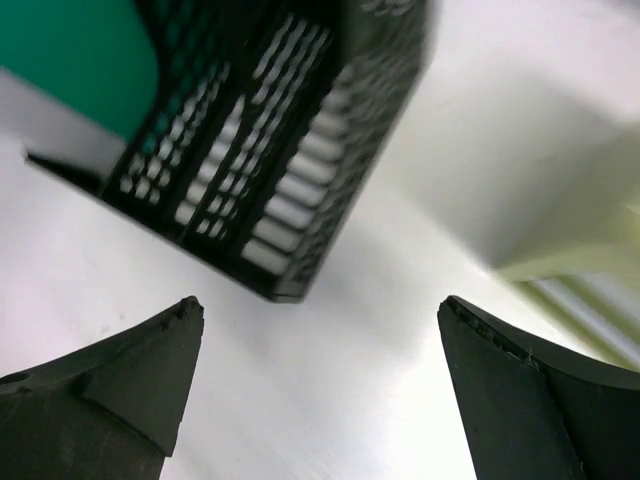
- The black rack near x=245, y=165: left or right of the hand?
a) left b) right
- a)
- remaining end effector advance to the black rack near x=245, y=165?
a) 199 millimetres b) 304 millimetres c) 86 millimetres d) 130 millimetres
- a)
